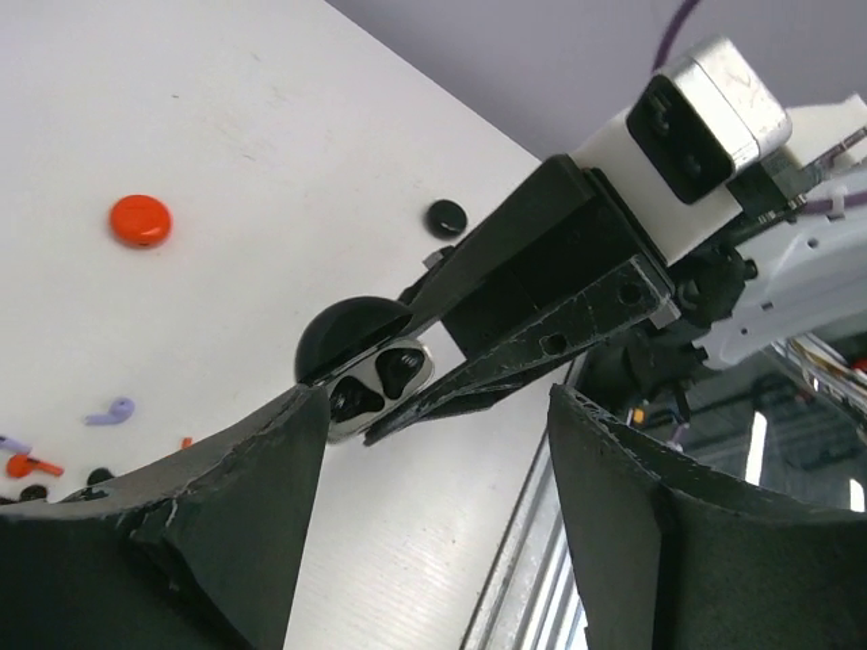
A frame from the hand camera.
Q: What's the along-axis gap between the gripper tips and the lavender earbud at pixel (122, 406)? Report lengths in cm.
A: 12.7 centimetres
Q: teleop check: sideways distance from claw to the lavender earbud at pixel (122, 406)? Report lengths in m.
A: left: 0.239 metres
